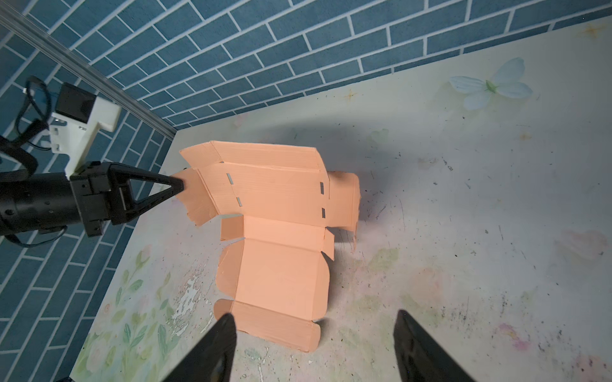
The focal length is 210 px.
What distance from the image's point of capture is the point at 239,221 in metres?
0.38

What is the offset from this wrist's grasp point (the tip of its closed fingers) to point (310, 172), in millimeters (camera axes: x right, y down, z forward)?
(0, -83, 182)

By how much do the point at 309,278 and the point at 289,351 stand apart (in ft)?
0.35

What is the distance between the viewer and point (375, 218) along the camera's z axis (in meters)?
0.36

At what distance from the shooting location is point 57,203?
230mm

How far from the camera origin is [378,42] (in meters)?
0.43

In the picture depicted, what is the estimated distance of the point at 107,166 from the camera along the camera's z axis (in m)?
0.25

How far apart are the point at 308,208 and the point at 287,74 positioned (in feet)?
1.19

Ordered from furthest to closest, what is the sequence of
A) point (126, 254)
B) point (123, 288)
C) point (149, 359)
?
point (126, 254) → point (123, 288) → point (149, 359)

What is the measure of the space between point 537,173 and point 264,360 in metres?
0.47

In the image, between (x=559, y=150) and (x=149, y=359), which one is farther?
(x=149, y=359)

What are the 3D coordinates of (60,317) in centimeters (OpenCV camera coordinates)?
(-65.3, 28.5, 55.8)

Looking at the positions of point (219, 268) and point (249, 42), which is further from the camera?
point (249, 42)

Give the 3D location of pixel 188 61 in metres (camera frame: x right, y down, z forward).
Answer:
(-0.308, -0.324, 0.538)

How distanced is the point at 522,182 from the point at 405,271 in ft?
0.64

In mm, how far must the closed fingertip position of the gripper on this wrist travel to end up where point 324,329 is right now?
270

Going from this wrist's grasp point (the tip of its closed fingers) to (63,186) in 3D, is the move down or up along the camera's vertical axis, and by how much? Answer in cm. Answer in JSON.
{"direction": "up", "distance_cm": 6.5}

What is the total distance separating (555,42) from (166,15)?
2.328ft

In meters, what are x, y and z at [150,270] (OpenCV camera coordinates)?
(-0.413, 0.169, 0.553)

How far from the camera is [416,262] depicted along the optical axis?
31.0 cm

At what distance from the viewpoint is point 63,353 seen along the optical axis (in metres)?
0.56

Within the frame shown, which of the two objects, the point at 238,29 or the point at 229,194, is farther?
the point at 238,29

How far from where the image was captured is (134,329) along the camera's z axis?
49.8 cm

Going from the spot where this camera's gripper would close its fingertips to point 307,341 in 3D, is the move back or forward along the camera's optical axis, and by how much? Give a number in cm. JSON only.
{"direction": "forward", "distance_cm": 20.6}

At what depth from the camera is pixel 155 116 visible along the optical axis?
0.75 m

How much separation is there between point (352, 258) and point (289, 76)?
1.413ft

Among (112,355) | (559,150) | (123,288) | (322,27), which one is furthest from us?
(123,288)
